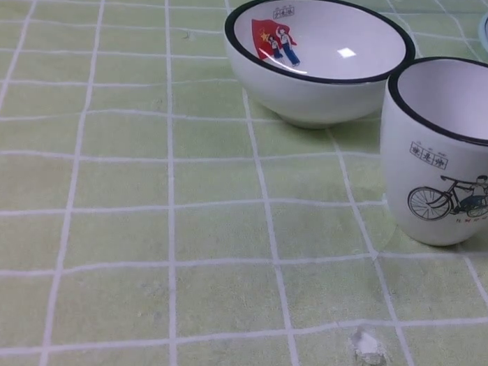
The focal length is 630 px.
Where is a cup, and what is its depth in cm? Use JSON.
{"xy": [468, 121], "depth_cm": 32.5}
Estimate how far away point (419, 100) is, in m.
0.32
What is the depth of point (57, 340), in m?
0.25
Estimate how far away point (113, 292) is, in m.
0.27
